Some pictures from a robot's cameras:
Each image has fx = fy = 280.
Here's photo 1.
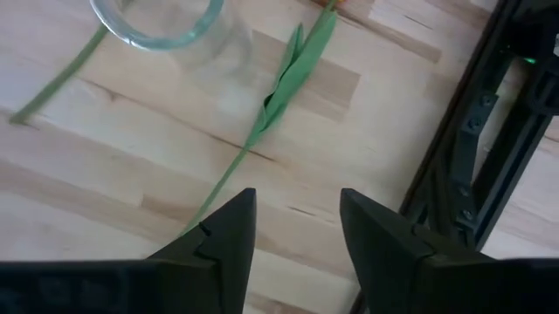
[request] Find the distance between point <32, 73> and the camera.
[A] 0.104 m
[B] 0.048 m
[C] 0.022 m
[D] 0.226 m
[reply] [D]
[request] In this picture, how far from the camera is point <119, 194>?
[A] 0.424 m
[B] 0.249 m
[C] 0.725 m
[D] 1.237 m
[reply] [B]
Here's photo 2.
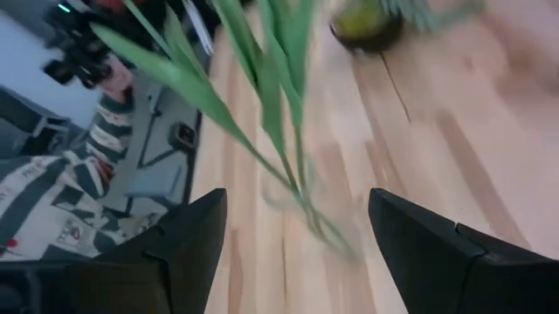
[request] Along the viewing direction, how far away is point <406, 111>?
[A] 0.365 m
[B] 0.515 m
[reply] [A]
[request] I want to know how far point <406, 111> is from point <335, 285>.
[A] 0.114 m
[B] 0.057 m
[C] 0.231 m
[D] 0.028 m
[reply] [C]
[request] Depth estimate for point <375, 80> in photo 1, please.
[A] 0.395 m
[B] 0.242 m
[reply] [B]
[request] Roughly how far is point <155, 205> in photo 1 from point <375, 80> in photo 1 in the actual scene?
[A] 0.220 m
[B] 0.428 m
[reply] [A]
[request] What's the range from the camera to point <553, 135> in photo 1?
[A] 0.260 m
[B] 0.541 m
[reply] [A]
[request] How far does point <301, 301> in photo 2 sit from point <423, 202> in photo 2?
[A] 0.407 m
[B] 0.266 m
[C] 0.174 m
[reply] [C]
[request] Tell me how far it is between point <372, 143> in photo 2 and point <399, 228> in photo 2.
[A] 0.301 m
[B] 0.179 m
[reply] [A]
